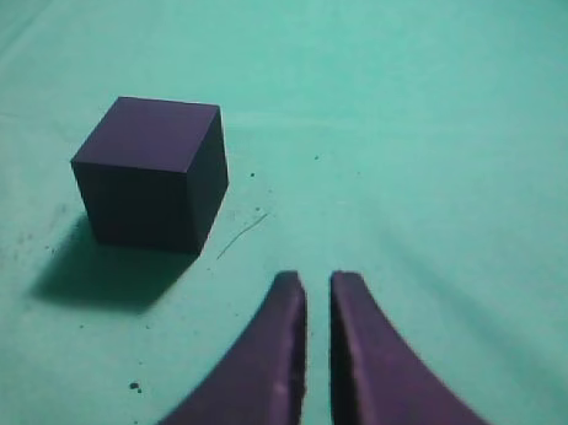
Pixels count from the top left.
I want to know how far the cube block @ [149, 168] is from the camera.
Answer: ~26.2 centimeters
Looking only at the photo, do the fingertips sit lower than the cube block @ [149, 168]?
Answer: yes
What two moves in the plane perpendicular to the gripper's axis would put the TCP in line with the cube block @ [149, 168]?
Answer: left 6.8 centimeters, down 4.7 centimeters
